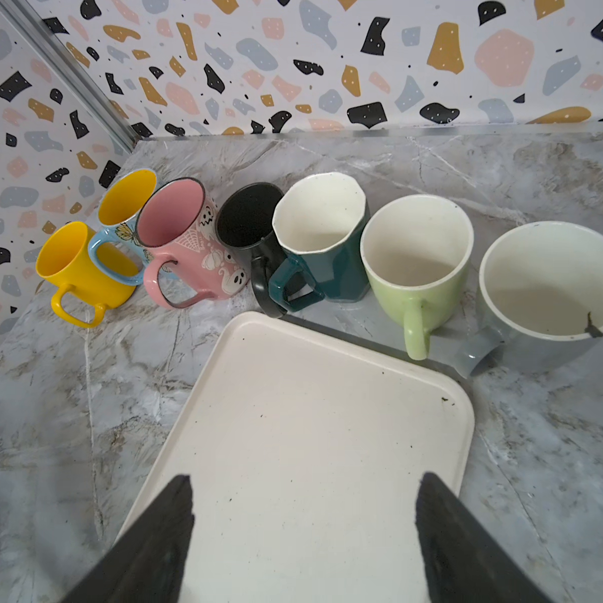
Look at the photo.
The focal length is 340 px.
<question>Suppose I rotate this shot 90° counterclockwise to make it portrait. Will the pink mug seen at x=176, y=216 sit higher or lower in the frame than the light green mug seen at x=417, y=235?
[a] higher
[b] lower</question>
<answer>[b]</answer>
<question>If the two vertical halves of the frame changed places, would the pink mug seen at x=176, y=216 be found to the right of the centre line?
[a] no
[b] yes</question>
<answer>[b]</answer>
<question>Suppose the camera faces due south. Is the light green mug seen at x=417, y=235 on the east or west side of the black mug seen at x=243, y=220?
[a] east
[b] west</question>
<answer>[b]</answer>
